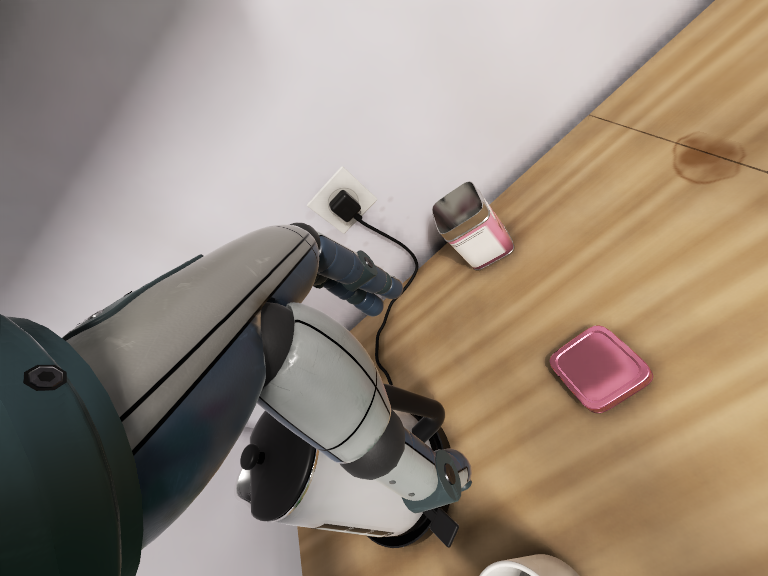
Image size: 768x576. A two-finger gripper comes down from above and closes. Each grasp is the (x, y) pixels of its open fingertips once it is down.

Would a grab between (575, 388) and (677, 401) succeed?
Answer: No

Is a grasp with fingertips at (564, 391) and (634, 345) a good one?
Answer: Yes

